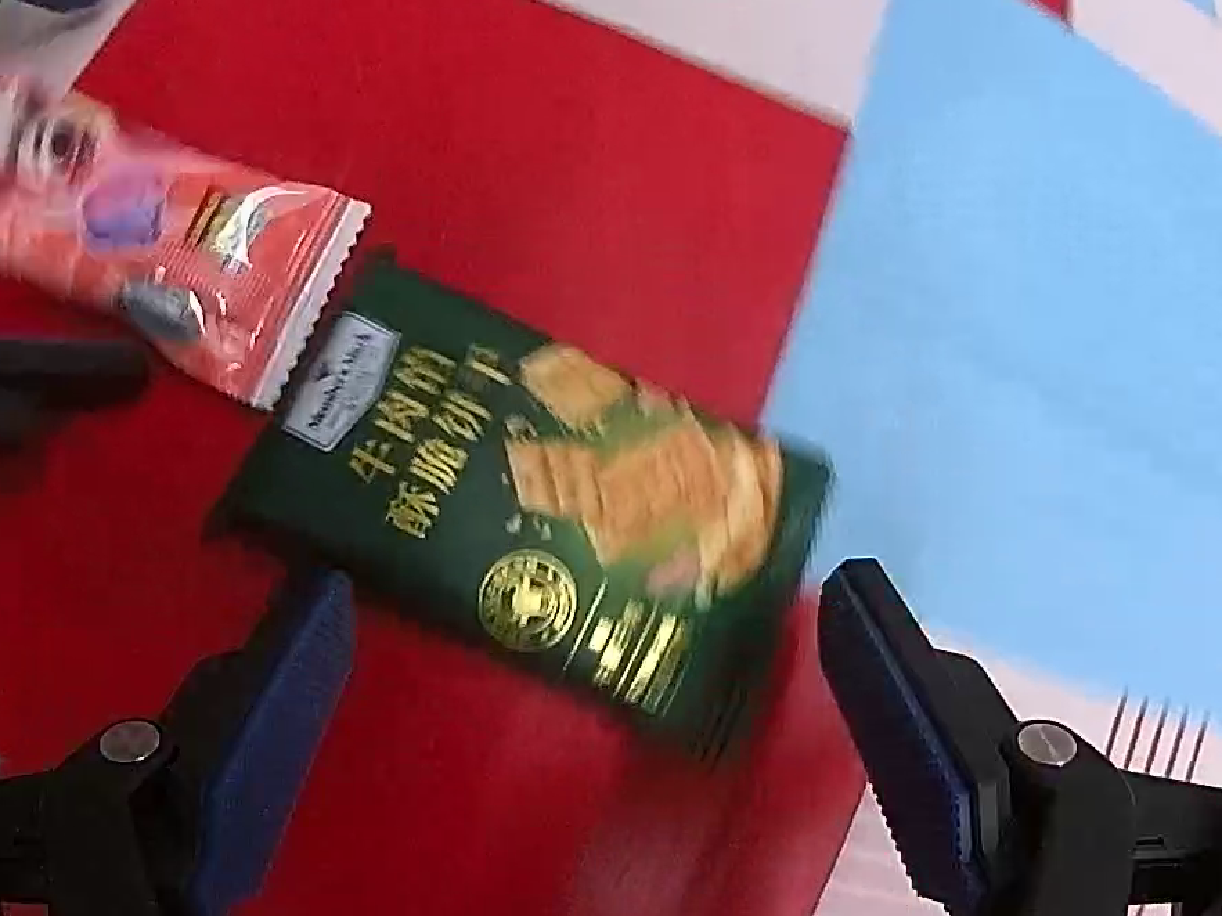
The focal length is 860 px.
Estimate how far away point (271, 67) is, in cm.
15.5
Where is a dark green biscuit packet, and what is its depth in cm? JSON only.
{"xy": [540, 502], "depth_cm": 12.5}
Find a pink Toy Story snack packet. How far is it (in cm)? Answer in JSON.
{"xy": [224, 259], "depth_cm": 13.4}
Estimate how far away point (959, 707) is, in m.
0.080
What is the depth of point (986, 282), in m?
0.159
